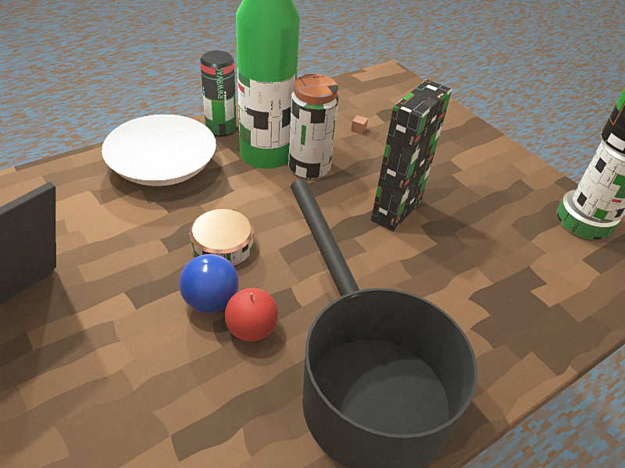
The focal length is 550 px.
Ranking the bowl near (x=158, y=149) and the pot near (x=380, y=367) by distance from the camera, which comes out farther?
the bowl
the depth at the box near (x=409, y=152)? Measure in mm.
~707 mm
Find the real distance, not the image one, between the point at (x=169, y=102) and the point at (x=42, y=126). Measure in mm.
~480 mm
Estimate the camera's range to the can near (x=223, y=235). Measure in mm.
~728 mm
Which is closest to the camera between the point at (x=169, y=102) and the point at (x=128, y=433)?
the point at (x=128, y=433)
